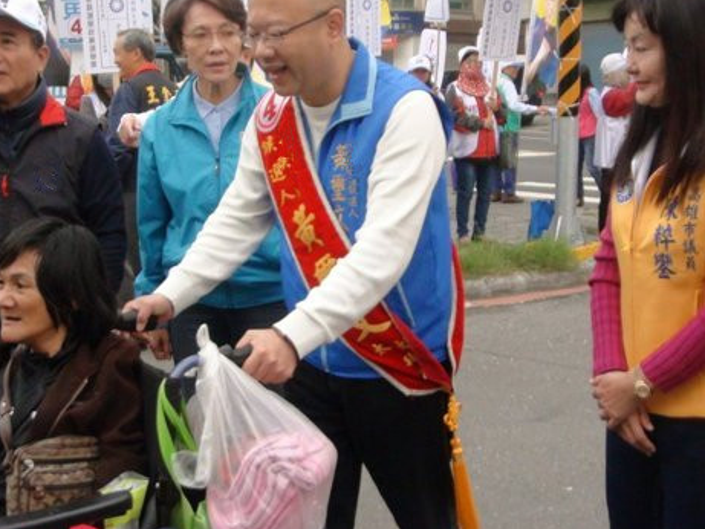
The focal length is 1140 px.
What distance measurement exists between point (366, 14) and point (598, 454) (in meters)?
6.26

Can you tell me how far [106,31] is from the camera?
8.59m

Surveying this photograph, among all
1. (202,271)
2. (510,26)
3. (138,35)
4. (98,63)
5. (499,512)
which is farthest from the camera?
(510,26)

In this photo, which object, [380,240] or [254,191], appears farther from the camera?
[254,191]

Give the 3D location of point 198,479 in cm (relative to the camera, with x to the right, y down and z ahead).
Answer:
(-30, 42, 224)

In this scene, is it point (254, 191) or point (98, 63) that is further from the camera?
point (98, 63)

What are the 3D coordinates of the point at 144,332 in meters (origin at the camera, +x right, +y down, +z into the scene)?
(-0.53, 0.18, 2.91)

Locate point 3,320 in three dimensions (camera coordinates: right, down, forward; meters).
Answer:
(-0.85, 0.14, 2.75)

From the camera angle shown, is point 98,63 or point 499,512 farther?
point 98,63

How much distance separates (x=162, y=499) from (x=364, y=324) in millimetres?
614

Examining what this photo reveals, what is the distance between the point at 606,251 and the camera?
2.70 metres

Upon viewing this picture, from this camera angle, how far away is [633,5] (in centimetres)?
245

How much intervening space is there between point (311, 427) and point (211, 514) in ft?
0.86

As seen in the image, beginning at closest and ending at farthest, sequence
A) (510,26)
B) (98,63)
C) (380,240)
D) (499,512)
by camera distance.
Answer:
(380,240)
(499,512)
(98,63)
(510,26)

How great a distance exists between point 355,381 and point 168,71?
14328mm

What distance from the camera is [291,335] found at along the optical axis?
2.31m

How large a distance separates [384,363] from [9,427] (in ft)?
2.94

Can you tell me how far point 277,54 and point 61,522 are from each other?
1.10m

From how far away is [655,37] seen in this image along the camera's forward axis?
7.92 feet

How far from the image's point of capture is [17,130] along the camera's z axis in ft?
10.9

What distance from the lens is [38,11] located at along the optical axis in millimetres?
3311

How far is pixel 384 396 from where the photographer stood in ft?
8.98

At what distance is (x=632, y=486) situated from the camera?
2622 millimetres
